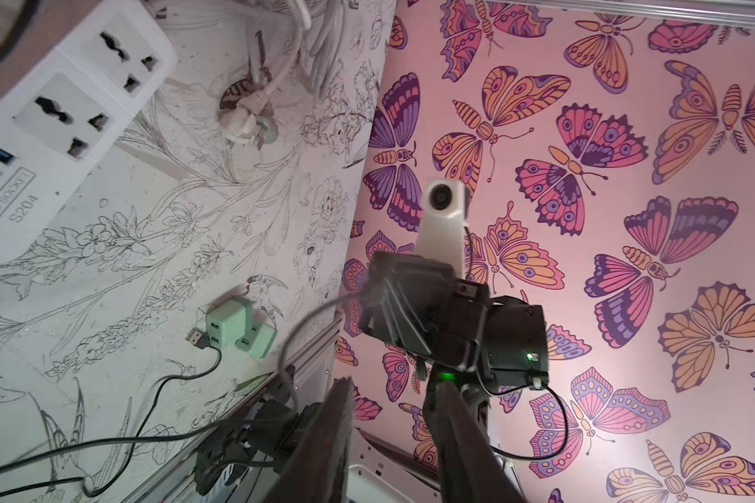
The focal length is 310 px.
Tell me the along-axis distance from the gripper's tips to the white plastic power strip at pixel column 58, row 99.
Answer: 11.7 centimeters.
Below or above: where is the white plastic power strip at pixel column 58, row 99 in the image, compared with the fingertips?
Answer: The white plastic power strip at pixel column 58, row 99 appears above the fingertips in the image.
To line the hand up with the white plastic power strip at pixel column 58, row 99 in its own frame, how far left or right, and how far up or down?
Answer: Go 18.6 centimeters left and 7.0 centimeters up.
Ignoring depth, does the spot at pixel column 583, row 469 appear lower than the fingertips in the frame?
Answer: Yes.
